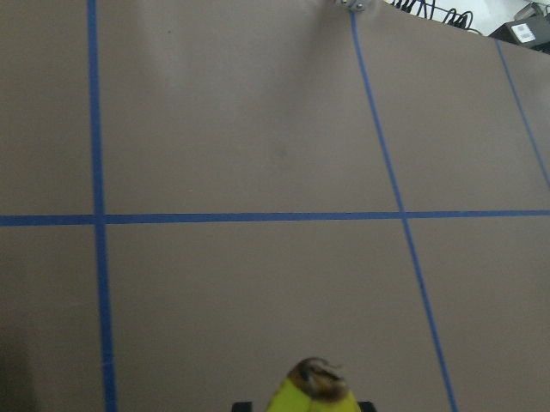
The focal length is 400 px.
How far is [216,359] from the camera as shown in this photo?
395 mm

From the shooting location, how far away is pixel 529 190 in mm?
647

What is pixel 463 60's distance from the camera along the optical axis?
70.3 centimetres

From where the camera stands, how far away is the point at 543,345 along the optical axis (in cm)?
54.6

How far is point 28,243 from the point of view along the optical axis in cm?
37.1

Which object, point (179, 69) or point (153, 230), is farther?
point (179, 69)

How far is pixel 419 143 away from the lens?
1.956 ft

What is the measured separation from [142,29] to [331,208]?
12.71 inches

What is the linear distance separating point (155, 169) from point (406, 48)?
0.47 metres

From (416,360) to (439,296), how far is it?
0.297 feet

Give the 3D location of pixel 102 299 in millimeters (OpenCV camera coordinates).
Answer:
(-163, 87, 377)

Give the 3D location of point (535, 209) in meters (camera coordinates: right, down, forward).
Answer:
(0.417, 0.003, 0.636)

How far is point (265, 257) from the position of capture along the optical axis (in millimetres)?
449

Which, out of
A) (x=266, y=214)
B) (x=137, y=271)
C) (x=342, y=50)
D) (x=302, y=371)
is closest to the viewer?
(x=302, y=371)

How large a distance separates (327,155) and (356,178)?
0.161ft

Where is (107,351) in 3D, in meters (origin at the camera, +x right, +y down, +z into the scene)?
(-0.153, 0.132, 0.365)

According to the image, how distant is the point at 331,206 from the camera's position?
504 millimetres

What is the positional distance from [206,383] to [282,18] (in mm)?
495

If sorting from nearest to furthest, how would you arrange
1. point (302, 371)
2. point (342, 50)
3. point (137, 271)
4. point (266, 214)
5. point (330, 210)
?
point (302, 371) < point (137, 271) < point (266, 214) < point (330, 210) < point (342, 50)

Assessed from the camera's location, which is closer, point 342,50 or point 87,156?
point 87,156

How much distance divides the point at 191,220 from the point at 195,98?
0.16 m

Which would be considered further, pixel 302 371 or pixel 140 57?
pixel 140 57

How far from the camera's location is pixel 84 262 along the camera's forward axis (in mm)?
383
